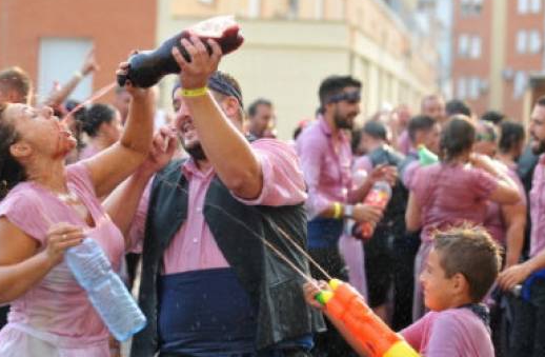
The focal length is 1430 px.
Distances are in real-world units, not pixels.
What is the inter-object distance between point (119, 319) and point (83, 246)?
265 millimetres

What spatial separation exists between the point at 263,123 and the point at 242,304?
7.73m

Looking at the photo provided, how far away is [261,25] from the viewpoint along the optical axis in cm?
2968

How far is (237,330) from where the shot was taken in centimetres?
480

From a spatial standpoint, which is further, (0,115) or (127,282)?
(127,282)

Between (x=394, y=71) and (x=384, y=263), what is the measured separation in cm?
3087

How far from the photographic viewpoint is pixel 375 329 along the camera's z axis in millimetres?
4689

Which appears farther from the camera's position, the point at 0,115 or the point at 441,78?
the point at 441,78

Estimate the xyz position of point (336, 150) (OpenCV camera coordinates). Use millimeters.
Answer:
(403, -180, 9063)

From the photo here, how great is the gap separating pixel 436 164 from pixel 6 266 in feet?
16.6

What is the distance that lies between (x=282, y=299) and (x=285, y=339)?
0.45ft

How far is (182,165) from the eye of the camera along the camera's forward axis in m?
5.04

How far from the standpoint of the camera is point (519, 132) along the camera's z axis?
11.6 metres

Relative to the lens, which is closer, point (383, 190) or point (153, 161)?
point (153, 161)

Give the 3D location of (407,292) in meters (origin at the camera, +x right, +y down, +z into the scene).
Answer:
(1.05, 0.88, 11.08)

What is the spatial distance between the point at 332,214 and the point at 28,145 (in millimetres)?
4002

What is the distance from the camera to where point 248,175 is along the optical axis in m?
4.61

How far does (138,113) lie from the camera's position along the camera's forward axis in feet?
16.6

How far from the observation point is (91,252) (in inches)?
183

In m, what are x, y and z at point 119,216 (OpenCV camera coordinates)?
(-0.55, 0.14, 5.12)

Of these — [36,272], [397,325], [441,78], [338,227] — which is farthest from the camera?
[441,78]

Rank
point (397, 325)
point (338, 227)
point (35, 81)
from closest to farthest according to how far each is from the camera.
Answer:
point (338, 227)
point (397, 325)
point (35, 81)

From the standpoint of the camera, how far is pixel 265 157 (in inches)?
187
